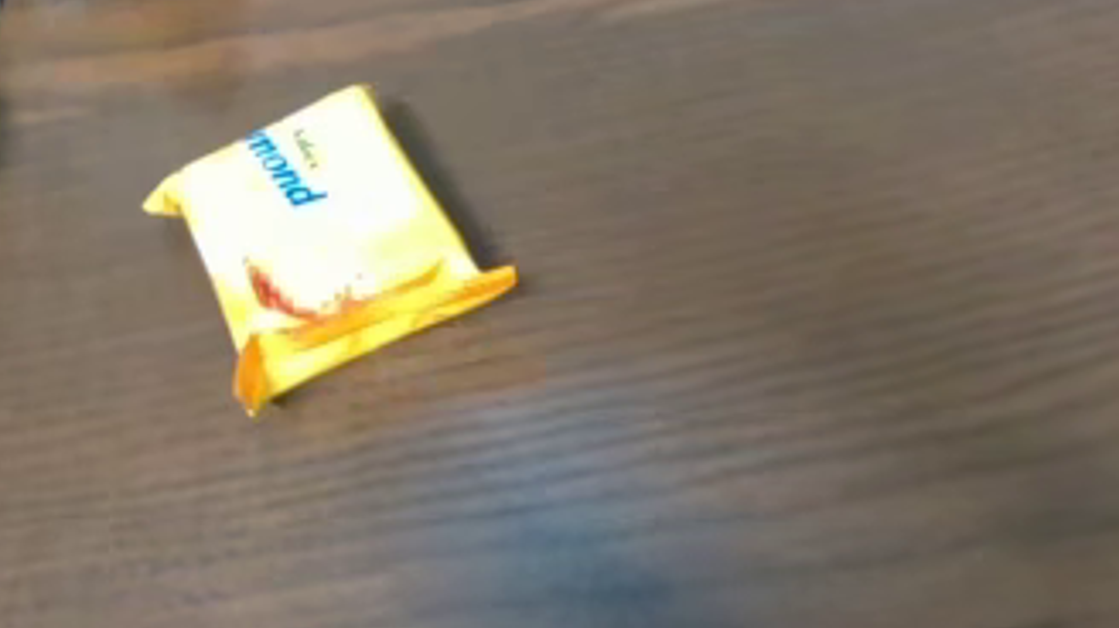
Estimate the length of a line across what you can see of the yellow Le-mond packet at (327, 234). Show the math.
True size ≈ 5.6 cm
Edge pixels: (273, 123), (381, 344)
Apparent size = √((381 − 273)² + (344 − 123)²) = 246 px
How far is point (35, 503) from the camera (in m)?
0.230
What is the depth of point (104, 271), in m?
0.264
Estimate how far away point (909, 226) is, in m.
0.248
